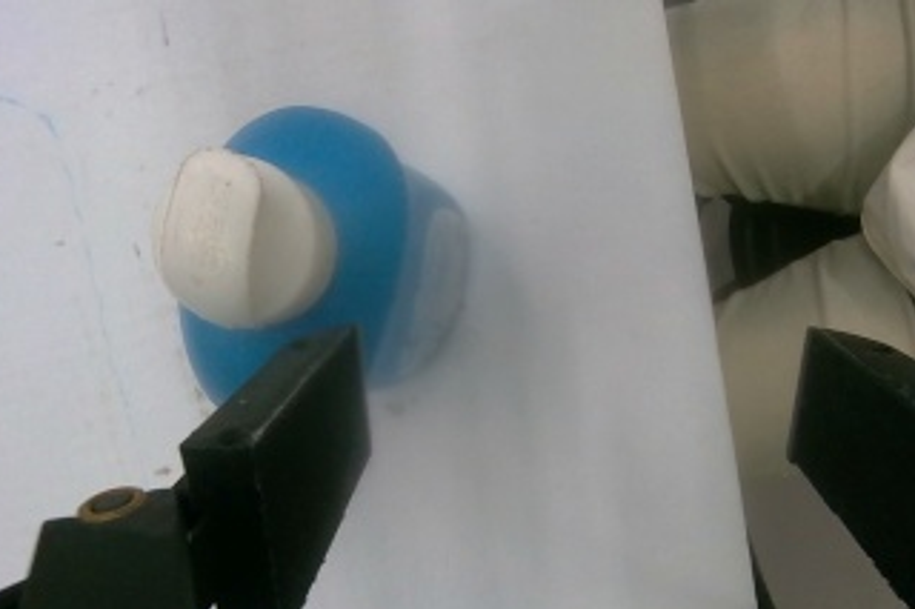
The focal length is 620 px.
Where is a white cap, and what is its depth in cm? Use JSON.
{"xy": [241, 233], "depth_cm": 11.0}
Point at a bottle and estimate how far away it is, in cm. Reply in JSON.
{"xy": [310, 235], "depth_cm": 11.7}
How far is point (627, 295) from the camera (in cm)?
30.5
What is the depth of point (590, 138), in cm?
29.8
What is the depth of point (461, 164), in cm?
30.1
